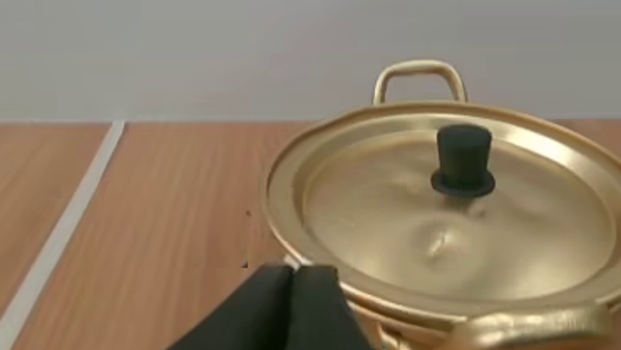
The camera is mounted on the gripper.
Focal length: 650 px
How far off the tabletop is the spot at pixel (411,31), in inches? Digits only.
2.8
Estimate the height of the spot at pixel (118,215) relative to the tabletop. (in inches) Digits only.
0.0
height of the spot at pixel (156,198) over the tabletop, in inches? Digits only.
0.0
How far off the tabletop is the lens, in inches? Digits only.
9.2
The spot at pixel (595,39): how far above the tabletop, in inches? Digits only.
2.6
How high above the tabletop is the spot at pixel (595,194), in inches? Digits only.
2.7
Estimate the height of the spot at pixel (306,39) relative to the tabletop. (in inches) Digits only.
2.6
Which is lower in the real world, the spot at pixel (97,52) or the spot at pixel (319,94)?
spot at pixel (319,94)
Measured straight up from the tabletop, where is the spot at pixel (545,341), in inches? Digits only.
3.4
